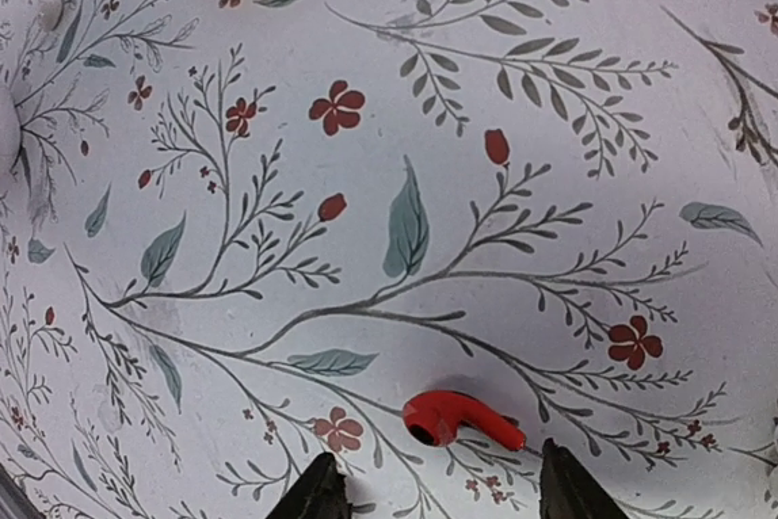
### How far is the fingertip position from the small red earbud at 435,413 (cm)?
2.1 cm

